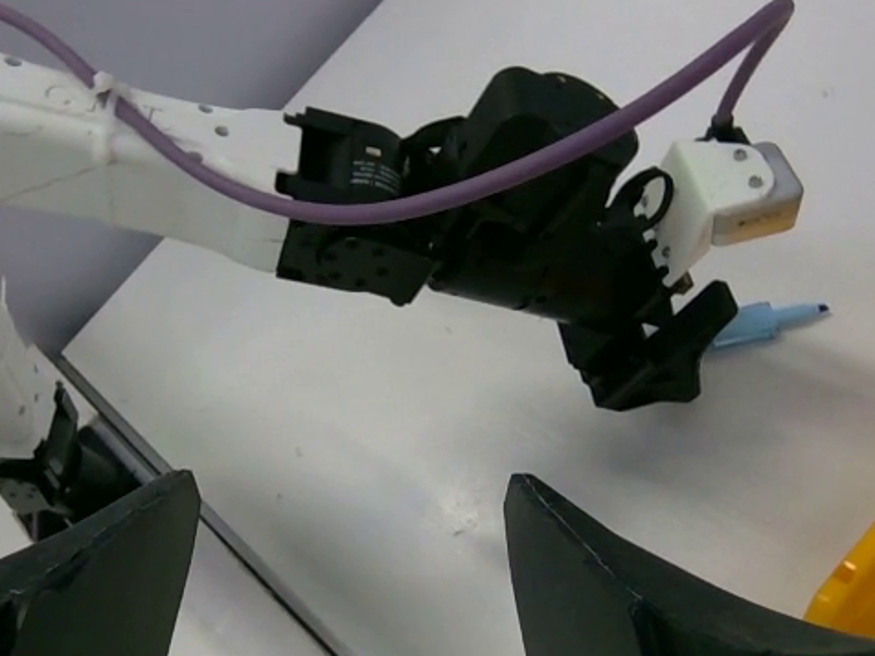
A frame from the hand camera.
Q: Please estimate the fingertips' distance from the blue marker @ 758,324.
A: 0.412 metres
